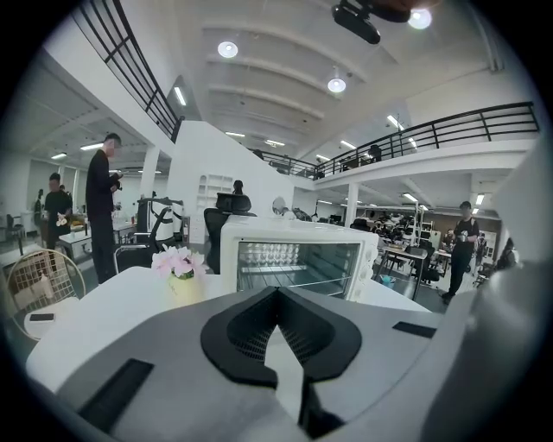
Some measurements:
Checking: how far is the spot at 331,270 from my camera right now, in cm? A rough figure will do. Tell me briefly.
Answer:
From the lens, the spot at 331,270 is about 43 cm away.
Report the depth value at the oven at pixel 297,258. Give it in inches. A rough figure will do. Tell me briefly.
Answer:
The z-distance from the camera to the oven at pixel 297,258 is 23 in.
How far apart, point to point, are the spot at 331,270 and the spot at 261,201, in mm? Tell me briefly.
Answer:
The 3D distance between the spot at 331,270 and the spot at 261,201 comes to 3931 mm.
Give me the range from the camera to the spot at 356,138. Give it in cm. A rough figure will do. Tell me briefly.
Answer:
The spot at 356,138 appears at a camera distance of 603 cm.
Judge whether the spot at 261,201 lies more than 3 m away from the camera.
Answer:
yes
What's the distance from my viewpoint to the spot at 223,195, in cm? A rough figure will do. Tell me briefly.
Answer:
The camera is separated from the spot at 223,195 by 110 cm.
